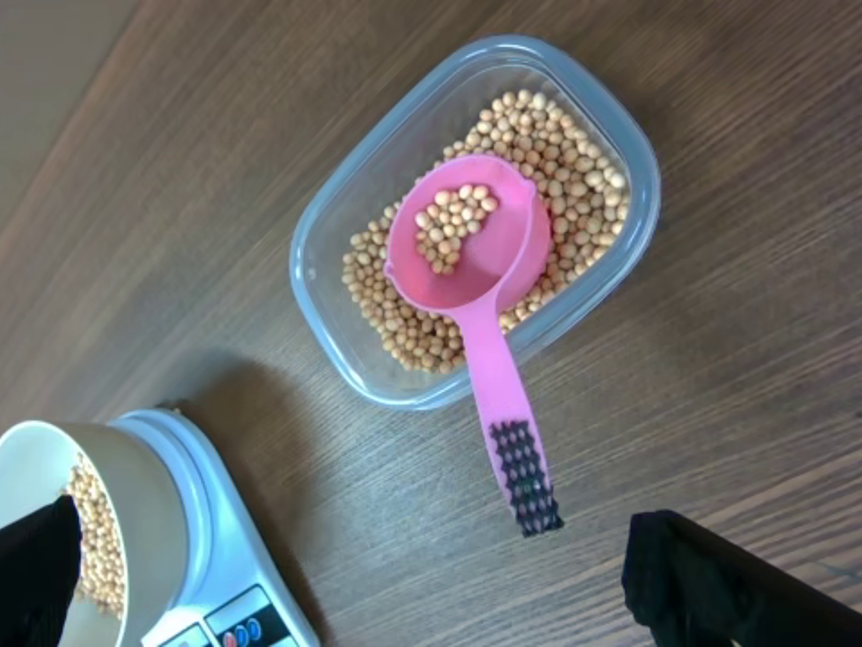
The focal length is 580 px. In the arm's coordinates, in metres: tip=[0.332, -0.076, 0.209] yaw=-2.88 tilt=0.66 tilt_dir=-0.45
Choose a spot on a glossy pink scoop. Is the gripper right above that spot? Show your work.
Glossy pink scoop: pixel (485, 351)
Where the gripper would land: (596, 388)
Offset right in the picture ≈ -0.029 m
Offset up in the picture ≈ 0.022 m
Picture right, in the arm's axes = (cos(yaw), sin(yaw)) = (cos(-2.88), sin(-2.88)) = (-0.966, -0.259)
Picture up, in the arm's axes = (-sin(yaw), cos(yaw)) = (0.259, -0.966)
Move = offset right × picture right + offset up × picture up = -0.029 × (-0.966, -0.259) + 0.022 × (0.259, -0.966) = (0.034, -0.014) m
Target = tip + move = (0.332, -0.076) + (0.034, -0.014) = (0.366, -0.090) m
Length of the move = √(0.034² + (-0.014)²) = 0.037 m
Lined up (within 0.02 m)? 0.037 ≥ 0.02, so no
